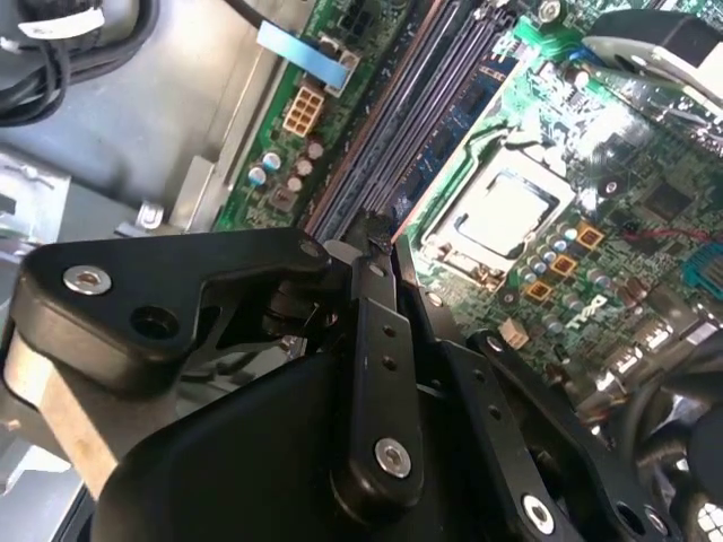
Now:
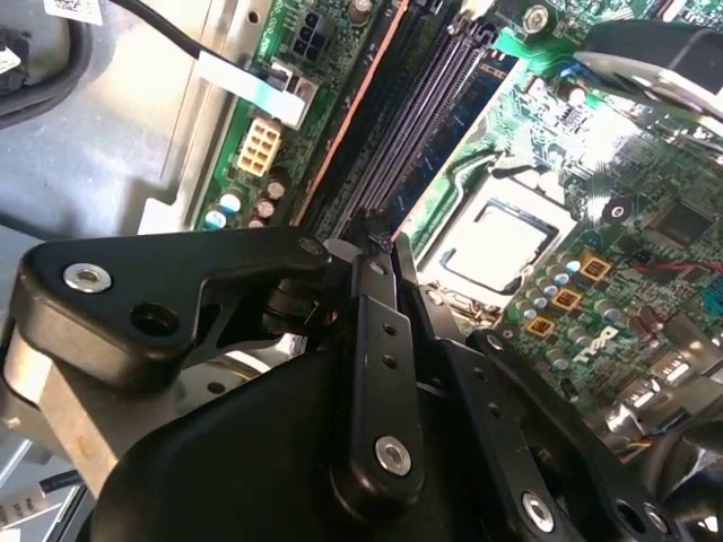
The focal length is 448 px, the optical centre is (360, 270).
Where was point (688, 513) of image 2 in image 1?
[662, 449]
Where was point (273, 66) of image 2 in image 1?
[322, 38]
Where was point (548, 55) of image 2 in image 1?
[558, 43]
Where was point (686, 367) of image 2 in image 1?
[666, 335]
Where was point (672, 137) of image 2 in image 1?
[661, 115]
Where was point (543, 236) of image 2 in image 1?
[546, 206]
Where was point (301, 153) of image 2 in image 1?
[337, 119]
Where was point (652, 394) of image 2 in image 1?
[635, 360]
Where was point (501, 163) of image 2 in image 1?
[512, 137]
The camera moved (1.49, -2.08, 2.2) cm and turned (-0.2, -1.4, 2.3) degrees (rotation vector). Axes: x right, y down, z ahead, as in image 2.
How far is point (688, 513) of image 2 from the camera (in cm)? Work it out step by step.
Match in image 1: (662, 449)
Lens distortion: small
Without the rotation = (662, 449) rotated by (0.2, 1.4, -2.3) degrees = (685, 438)
Parallax in y = 438 - 513 = -75 px
Pixels from centre = 438 - 270 = 168 px
Depth = (focal length × move down - pixels from centre × move ahead) / parallax = (448 × (-2.08) - 168 × 2.2) / (-75) = (-931.84 - 369.6) / (-75) = -1301.44 / (-75) = 17.4 cm
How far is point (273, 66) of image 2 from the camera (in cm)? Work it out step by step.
Match in image 1: (322, 38)
Lens distortion: small
Without the rotation = (322, 38) rotated by (0.2, 1.4, -2.3) degrees = (324, 38)
Parallax in x = 324 - 273 = 51 px
Pixels from centre = 324 - 360 = -36 px
Depth = (focal length × move right - pixels from centre × move ahead) / parallax = (448 × 1.49 - (-36) × 2.2) / 51 = (667.52 - (-79.2)) / 51 = 746.72 / 51 = 14.6 cm
